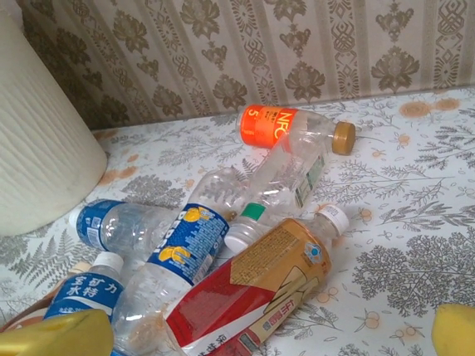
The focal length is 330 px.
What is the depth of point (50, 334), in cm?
7.4
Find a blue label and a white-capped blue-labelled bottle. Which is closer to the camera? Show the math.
Blue label: at (188, 248), depth ≈ 31.5 cm
White-capped blue-labelled bottle: at (124, 228), depth ≈ 35.9 cm
Depths: 31.5 < 35.9
Closer to the camera: blue label
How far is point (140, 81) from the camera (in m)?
0.63
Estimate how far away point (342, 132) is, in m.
0.39
